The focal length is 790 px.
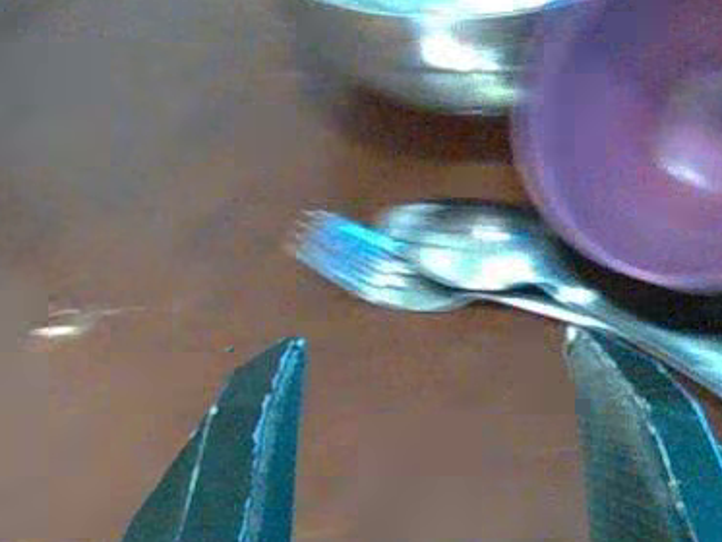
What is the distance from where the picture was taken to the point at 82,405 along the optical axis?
0.893 ft

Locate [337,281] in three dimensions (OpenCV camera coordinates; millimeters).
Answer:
(-8, 4, 284)

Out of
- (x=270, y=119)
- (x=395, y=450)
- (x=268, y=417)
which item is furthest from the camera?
(x=270, y=119)

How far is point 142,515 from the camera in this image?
7.6 cm

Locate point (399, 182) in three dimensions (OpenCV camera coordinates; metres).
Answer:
(0.015, -0.035, 0.312)

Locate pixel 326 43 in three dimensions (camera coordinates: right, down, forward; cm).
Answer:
(-1.3, -8.5, 29.4)

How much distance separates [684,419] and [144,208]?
0.913ft

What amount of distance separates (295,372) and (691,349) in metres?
0.173

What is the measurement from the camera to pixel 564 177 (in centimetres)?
25.2

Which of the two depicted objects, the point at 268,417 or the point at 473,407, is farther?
the point at 473,407

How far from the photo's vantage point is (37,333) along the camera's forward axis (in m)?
0.296

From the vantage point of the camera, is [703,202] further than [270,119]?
No

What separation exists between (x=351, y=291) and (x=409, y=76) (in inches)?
3.19

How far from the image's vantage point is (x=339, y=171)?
0.322 meters

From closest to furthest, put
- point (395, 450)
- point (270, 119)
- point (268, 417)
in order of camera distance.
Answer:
1. point (268, 417)
2. point (395, 450)
3. point (270, 119)

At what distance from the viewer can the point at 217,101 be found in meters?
0.366

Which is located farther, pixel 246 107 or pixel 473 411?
pixel 246 107

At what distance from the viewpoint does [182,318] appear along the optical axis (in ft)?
0.947

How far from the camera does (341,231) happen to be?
0.973 feet

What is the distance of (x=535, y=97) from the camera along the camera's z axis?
0.249m

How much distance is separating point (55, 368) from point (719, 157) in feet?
0.782

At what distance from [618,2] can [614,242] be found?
0.248ft
